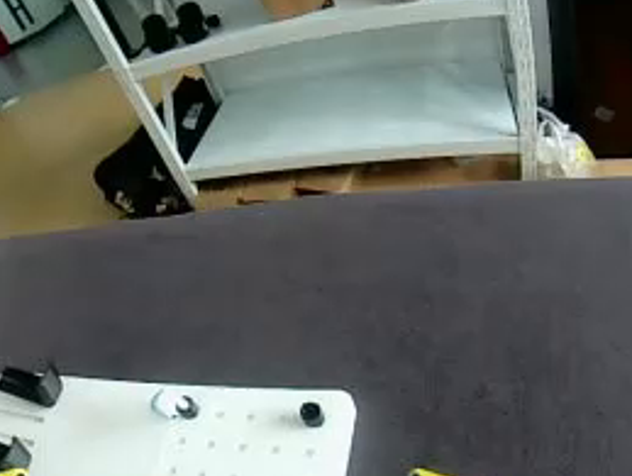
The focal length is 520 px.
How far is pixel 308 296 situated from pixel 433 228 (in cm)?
10.5

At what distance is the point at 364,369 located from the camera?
30.2cm

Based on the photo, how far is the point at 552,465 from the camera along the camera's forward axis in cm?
22.9

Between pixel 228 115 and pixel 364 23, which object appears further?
pixel 228 115

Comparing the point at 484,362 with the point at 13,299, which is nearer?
the point at 484,362

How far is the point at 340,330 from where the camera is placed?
32.8 cm

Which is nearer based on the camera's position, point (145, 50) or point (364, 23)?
point (364, 23)

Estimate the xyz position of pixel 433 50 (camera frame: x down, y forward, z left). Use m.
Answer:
(-0.681, 1.757, -0.437)

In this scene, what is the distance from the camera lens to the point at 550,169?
1379 mm

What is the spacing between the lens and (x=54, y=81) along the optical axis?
3691mm

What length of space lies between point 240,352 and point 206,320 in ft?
0.145

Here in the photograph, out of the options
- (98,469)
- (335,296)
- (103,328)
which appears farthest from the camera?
(103,328)

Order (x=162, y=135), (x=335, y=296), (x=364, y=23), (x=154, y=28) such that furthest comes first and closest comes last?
1. (x=162, y=135)
2. (x=154, y=28)
3. (x=364, y=23)
4. (x=335, y=296)

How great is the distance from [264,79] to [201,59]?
1.980 ft

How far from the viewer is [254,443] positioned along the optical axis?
0.897 ft

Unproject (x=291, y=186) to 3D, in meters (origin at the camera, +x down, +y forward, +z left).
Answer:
(-0.167, 1.682, 0.077)

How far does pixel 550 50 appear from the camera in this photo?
155.5 cm

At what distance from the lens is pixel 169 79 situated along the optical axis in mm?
2077

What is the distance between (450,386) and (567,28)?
4.658 ft

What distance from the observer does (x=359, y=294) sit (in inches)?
13.62

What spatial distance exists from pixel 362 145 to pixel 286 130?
30.6cm

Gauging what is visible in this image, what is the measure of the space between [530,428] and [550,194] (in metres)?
0.193

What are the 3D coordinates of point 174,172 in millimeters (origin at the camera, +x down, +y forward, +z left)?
(-233, 1725, 480)
